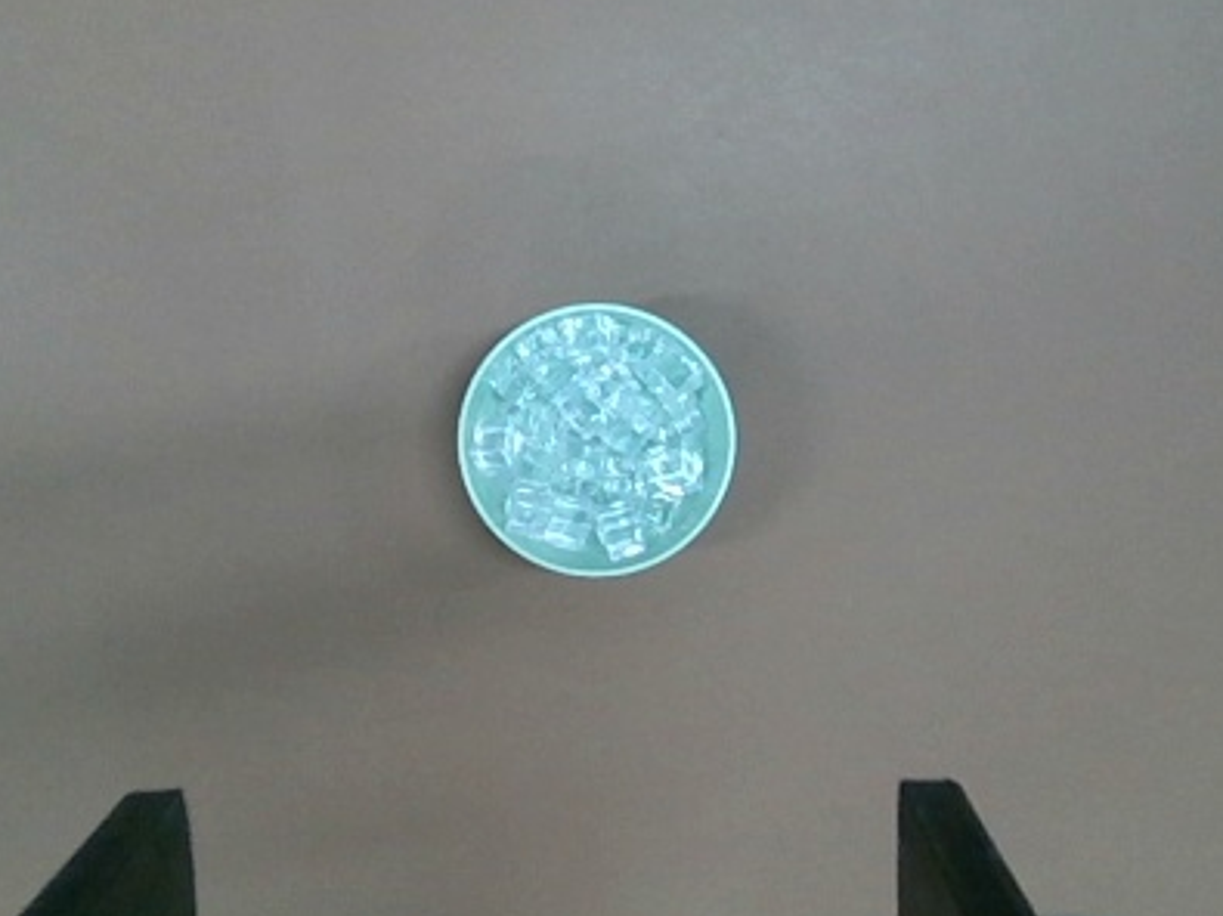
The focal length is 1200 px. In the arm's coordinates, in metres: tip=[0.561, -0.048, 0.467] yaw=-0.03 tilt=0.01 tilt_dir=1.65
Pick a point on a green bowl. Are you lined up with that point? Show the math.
Green bowl: at (719, 419)
Spot straight below the gripper: (597, 398)
Gap right in the image ≈ 0.061 m
Gap up in the image ≈ -0.010 m
Image right, in the arm's axes = (cos(yaw), sin(yaw)) = (cos(-0.03), sin(-0.03)) = (1.000, -0.030)
Image up, in the arm's axes = (-sin(yaw), cos(yaw)) = (0.030, 1.000)
Move = gap right × image right + gap up × image up = 0.061 × (1.000, -0.030) + (-0.010) × (0.030, 1.000) = (0.061, -0.012) m
Target = tip + move = (0.561, -0.048) + (0.061, -0.012) = (0.622, -0.060) m
Length of the move = √(0.061² + (-0.012)²) = 0.062 m
Lined up (within 0.02 m)? 0.062 ≥ 0.02, so no
